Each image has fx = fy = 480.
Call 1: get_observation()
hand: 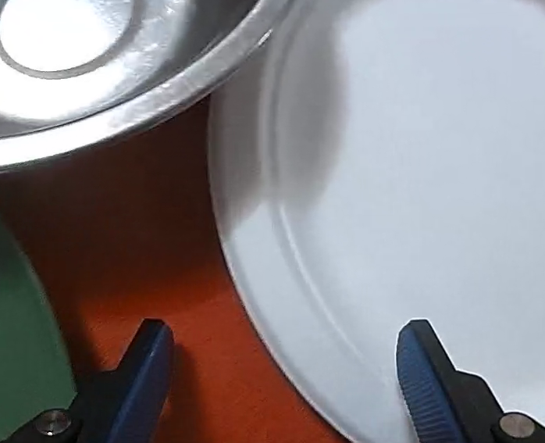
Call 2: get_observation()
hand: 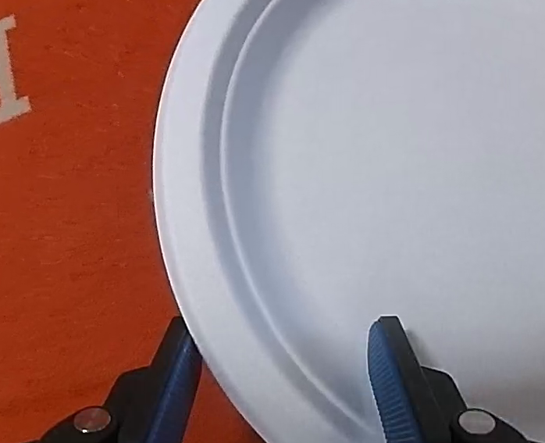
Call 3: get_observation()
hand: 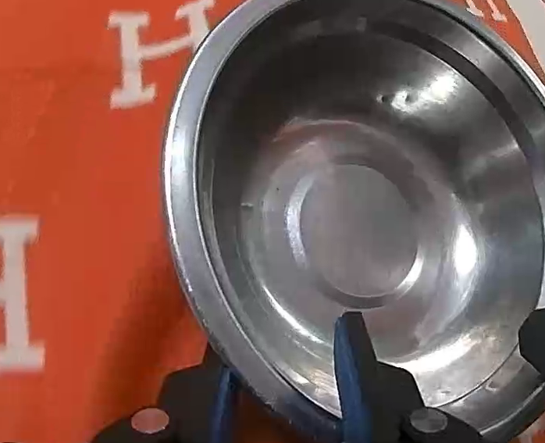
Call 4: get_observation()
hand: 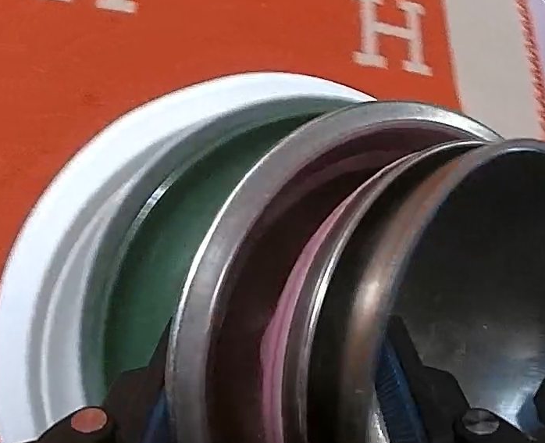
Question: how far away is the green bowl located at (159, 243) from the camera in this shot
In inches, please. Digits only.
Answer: 5.6

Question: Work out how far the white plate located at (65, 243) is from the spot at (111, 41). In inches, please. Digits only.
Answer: 3.3

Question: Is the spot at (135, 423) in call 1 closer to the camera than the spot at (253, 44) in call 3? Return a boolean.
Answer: True

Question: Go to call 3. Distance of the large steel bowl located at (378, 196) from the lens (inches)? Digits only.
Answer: 6.5

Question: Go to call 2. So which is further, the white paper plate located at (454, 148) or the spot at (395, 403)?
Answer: white paper plate located at (454, 148)

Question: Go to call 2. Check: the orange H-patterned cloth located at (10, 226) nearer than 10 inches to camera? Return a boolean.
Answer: True

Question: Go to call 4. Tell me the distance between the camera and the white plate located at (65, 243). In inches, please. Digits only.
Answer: 5.5

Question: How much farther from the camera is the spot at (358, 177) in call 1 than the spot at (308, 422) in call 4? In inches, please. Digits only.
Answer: 2.7

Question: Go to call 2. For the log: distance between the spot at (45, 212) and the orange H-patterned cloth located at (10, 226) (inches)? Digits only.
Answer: 0.6

